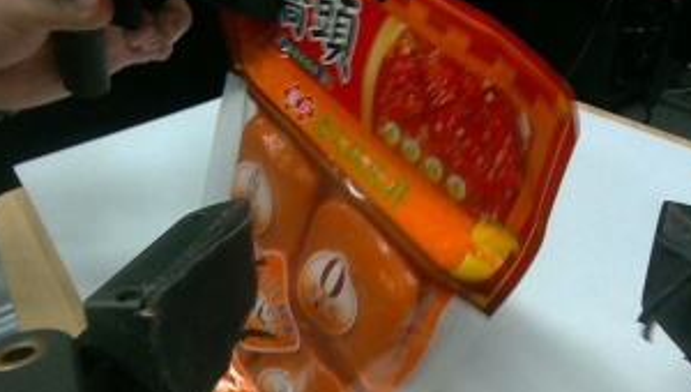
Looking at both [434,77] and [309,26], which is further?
[309,26]

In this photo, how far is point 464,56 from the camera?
6.11 inches

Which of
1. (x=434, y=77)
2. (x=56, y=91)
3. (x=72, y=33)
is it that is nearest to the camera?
(x=434, y=77)

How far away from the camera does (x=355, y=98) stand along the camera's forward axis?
0.641ft

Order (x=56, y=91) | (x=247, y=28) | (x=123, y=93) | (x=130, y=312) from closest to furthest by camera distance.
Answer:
1. (x=130, y=312)
2. (x=247, y=28)
3. (x=56, y=91)
4. (x=123, y=93)

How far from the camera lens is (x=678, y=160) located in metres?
0.437

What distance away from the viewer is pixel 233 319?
8.7cm

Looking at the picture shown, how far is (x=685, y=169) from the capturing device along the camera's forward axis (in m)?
0.423

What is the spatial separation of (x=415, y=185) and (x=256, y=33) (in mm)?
115

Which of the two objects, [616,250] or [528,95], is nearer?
[528,95]

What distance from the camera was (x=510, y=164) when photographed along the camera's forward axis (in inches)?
5.93

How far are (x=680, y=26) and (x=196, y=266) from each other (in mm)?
1791

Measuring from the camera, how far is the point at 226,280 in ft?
0.277

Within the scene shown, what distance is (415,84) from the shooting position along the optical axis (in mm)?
171

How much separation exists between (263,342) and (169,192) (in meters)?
0.271

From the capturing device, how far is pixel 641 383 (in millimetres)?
267

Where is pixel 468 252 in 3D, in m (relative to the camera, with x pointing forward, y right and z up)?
(0.162, 0.041, -0.019)

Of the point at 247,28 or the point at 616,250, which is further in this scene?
the point at 616,250

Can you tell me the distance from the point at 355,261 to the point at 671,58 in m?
1.737

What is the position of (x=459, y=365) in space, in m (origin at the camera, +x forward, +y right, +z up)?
(0.295, 0.069, -0.103)

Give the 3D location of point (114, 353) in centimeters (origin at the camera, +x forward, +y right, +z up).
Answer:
(6.7, -2.9, -2.0)

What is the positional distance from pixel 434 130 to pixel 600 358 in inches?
8.13

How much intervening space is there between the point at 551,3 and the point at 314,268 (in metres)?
1.544
